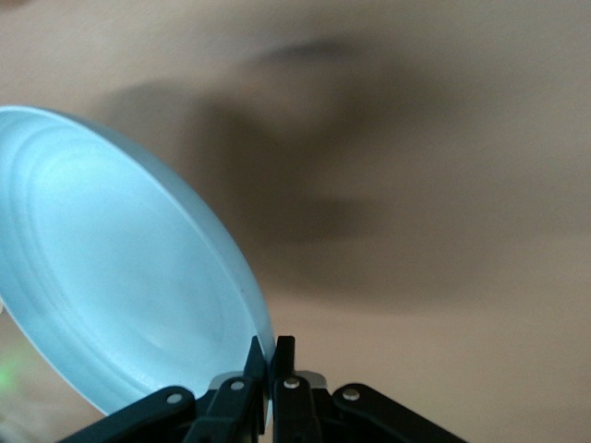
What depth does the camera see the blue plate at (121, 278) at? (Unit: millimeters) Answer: Depth: 171 mm.
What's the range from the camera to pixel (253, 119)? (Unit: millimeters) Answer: Roughly 229 mm from the viewpoint.
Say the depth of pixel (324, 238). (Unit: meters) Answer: About 0.266 m.
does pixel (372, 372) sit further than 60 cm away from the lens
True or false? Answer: false
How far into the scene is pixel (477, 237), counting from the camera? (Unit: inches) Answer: I'd estimate 9.1 in.
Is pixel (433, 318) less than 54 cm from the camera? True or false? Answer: true
